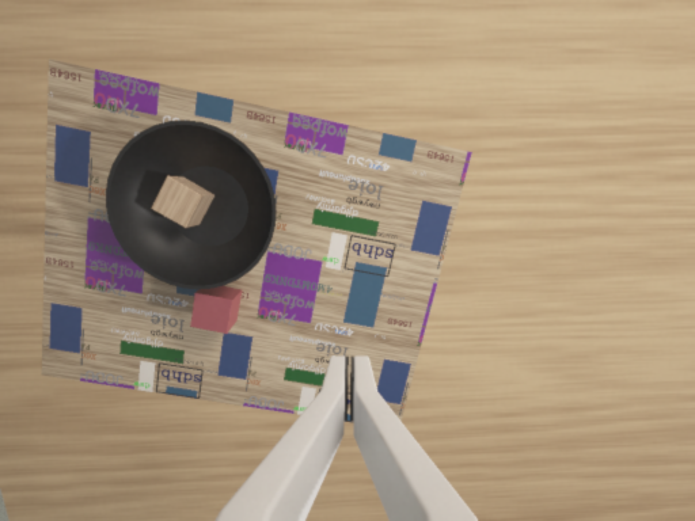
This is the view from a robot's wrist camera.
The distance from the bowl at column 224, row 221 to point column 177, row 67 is 12.3cm.
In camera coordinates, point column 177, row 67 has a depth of 26.1cm.
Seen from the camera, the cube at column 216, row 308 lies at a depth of 27.0cm.
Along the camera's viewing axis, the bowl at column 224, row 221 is 28.2cm out.
